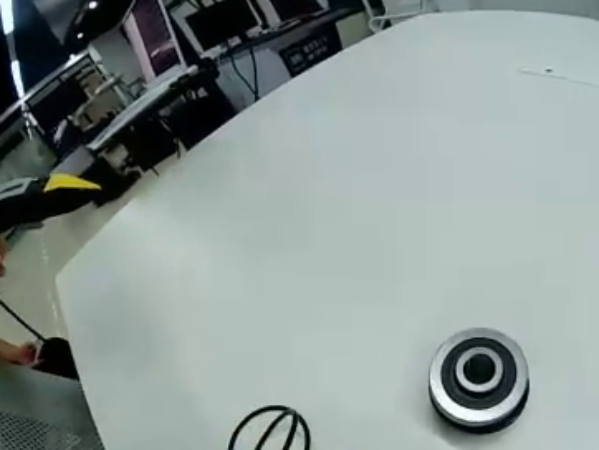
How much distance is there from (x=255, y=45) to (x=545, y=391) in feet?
7.315

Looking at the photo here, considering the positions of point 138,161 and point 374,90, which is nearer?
point 374,90

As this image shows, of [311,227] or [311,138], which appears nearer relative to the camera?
[311,227]

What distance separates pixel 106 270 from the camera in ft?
1.187

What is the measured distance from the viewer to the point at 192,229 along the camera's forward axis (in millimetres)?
340

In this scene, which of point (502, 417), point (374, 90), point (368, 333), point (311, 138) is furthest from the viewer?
point (374, 90)

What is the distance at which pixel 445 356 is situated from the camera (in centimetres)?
12.5

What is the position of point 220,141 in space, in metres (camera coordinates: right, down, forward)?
(-0.121, -0.136, 0.538)

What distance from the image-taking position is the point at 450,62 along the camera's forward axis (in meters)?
0.455

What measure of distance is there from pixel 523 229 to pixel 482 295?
0.057 m

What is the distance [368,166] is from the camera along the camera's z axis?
29.7cm

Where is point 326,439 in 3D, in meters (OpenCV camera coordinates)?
(0.014, 0.093, 0.133)

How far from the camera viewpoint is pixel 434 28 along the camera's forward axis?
687 mm

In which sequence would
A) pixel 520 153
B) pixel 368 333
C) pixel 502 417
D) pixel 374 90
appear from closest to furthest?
pixel 502 417, pixel 368 333, pixel 520 153, pixel 374 90

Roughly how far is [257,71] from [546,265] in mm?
2207

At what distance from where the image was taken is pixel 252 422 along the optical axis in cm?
15.2

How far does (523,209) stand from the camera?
0.191 metres

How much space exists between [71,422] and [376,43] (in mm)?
843

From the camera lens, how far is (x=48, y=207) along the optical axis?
21.7cm

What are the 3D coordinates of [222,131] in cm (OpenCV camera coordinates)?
(-12.7, -16.5, 58.1)

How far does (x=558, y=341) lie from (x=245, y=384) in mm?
162

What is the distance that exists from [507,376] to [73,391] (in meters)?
0.303
